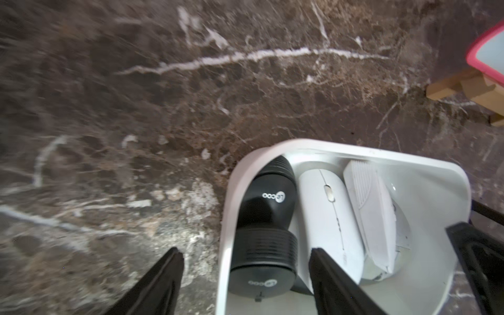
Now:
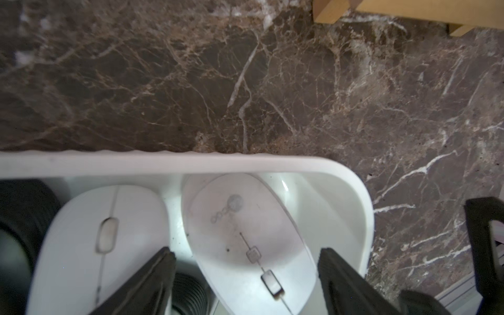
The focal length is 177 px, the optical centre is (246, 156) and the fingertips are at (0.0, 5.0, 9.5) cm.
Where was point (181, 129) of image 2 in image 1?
[353, 134]
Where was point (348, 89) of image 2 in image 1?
[433, 139]
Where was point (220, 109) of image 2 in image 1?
[372, 129]
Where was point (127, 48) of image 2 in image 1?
[346, 86]
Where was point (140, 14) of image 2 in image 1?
[357, 72]
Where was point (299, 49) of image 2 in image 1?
[415, 108]
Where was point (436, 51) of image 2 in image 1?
[482, 131]
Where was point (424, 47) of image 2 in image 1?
[475, 126]
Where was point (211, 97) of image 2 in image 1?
[370, 121]
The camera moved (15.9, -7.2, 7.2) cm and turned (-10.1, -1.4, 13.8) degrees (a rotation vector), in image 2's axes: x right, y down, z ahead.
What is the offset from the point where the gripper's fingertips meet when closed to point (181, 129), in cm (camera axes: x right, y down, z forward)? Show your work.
Match in image 1: (353, 134)
Lens distortion: small
With the camera's turn undone = (353, 134) rotated by (10.1, 1.4, -13.8) degrees = (352, 73)
Disparity in x = 352 - 181 = 171 px
Pixels from centre = 352 - 246 = 106 px
Depth = (focal length * move right - pixels from centre * move ahead) / disparity = (177 * 15.9 - 106 * 7.2) / 171 = (2814.3 - 763.2) / 171 = 2051.1 / 171 = 12.0 cm
Right of the camera = (x - centre x) * depth / focal length = (181 - 246) * 12.0 / 177 = -4.4 cm
Down from the camera = (y - centre y) * depth / focal length = (129 - 156) * 12.0 / 177 = -1.8 cm
From the fingertips = (right, down, depth) - fingertips = (-4.4, -1.8, 12.0) - (0.0, 5.0, 9.5) = (-4.4, -6.8, 2.5) cm
Between the fingers? no
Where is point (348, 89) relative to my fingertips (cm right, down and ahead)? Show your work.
Match in image 1: (433, 139)
Lens distortion: small
With the camera's turn undone = (433, 139) rotated by (10.1, 1.4, -13.8) degrees = (439, 57)
Disparity in x = 439 - 348 = 91 px
Pixels from centre = 439 - 246 = 193 px
Depth = (focal length * move right - pixels from centre * move ahead) / disparity = (177 * 15.9 - 193 * 7.2) / 91 = (2814.3 - 1389.6) / 91 = 1424.7 / 91 = 15.7 cm
Right of the camera ≈ 9.2 cm
Down from the camera ≈ -5.6 cm
From the fingertips = (right, down, depth) - fingertips = (9.2, -5.6, 15.7) - (0.0, 5.0, 9.5) = (9.2, -10.6, 6.2) cm
Between the fingers? no
